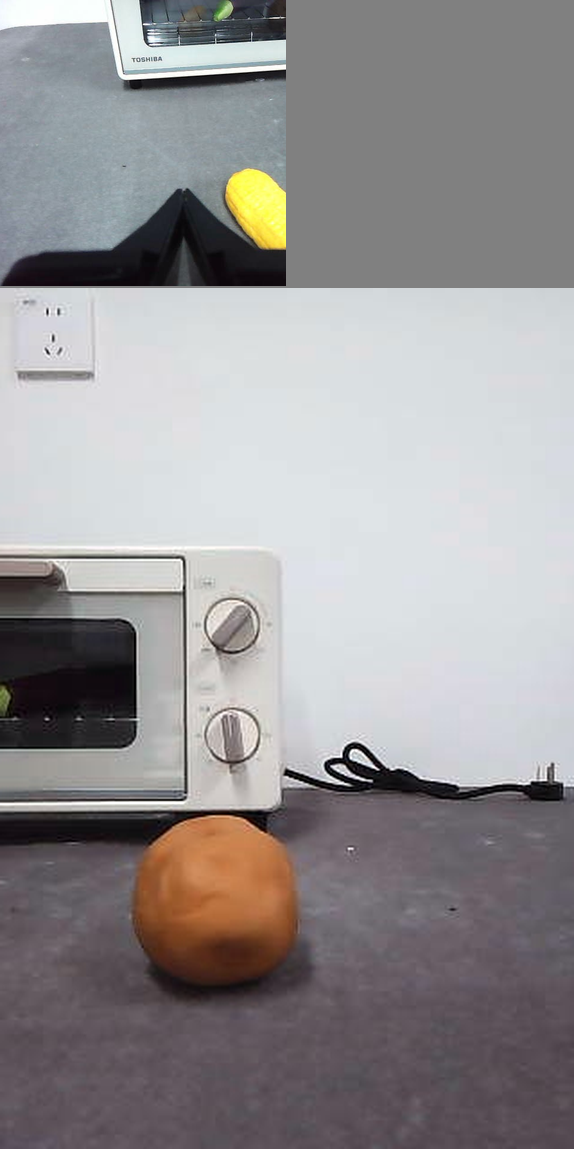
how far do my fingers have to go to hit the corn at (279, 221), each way That's 0.065 m to the right, 0.044 m down and 0.050 m forward.
